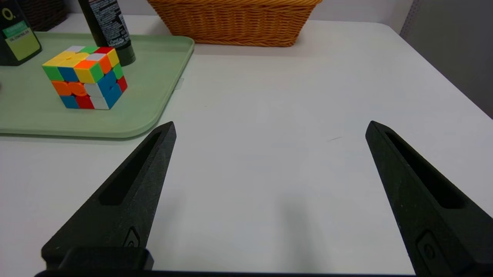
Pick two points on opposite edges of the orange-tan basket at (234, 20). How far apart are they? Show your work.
True size ≈ 23.8 cm
Edges: (164, 23), (305, 23)
Apparent size = 305 - 164 = 141 px
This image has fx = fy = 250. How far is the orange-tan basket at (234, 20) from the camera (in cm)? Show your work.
Distance from the camera = focal length · true size / apparent size = 250 · 23.8 / 141 = 42.2 cm
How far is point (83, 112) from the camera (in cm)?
29.2
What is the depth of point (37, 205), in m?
0.204
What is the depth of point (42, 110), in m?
0.294
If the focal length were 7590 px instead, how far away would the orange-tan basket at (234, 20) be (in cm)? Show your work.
Distance from the camera = focal length · true size / apparent size = 7590 · 23.8 / 141 = 1281.1 cm
